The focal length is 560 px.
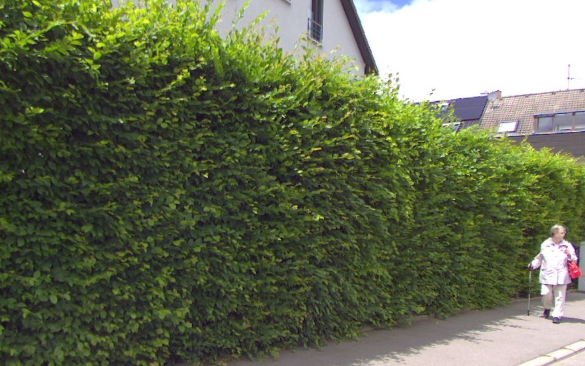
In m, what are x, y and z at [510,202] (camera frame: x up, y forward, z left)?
(-0.40, 11.85, -4.11)

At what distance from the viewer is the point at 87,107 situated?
4.27 metres

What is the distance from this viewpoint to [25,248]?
4012 mm

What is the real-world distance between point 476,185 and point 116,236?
6.77 m

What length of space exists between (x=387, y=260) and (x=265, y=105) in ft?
10.6

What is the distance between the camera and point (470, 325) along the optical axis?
29.4 ft

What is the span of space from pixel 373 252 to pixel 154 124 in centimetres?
382

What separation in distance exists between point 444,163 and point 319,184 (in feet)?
11.0

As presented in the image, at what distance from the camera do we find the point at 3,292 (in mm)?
3887

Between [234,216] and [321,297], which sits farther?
[321,297]

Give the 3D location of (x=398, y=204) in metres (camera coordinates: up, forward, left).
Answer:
(-0.29, 8.06, -1.41)

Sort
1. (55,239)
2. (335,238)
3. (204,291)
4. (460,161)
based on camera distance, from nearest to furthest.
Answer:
(55,239) → (204,291) → (335,238) → (460,161)

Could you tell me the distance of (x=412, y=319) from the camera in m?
8.43

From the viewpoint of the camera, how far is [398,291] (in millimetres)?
8411

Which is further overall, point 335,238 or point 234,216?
point 335,238

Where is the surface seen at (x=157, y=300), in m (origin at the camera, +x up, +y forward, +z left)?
(-1.00, 4.86, 1.20)

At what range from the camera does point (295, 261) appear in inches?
247

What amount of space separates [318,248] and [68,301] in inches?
121

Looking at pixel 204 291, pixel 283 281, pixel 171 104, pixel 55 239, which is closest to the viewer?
pixel 55 239

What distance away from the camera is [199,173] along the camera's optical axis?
5.23m

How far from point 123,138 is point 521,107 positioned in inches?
1516

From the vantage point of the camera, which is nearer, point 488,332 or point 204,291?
point 204,291

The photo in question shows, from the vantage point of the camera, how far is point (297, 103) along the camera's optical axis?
630cm
